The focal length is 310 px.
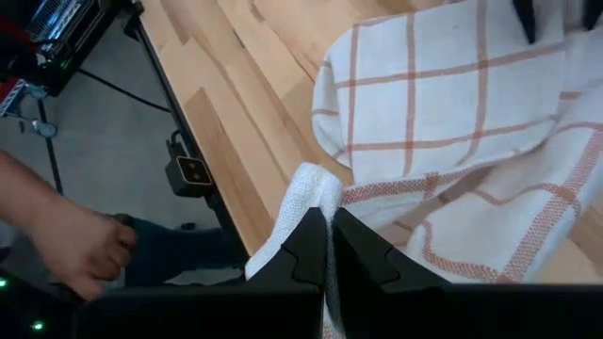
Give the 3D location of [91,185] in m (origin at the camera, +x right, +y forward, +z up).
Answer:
(-1.406, 2.046, -0.105)

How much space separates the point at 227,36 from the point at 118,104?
192.8 centimetres

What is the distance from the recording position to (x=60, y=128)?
235.4cm

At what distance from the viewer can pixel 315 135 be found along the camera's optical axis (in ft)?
1.122

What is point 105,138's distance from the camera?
2037 mm

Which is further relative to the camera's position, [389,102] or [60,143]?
[60,143]

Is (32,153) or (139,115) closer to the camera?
(139,115)

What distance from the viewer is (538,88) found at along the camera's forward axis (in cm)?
23.3

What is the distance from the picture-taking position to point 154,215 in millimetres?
1696

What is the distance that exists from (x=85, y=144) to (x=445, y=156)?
251.8 centimetres

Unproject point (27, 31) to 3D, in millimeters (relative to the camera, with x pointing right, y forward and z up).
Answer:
(-525, 584, 268)

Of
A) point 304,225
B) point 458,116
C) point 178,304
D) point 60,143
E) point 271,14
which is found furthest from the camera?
point 60,143

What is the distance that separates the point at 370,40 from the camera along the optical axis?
30.9 centimetres

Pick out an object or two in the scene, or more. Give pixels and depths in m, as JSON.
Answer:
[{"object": "towel", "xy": [309, 188], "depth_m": 0.110}]

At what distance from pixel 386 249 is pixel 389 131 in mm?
227

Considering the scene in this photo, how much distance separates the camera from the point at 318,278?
6.0 cm

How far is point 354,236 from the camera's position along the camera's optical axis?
0.260 ft

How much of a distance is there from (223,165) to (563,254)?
1.206ft
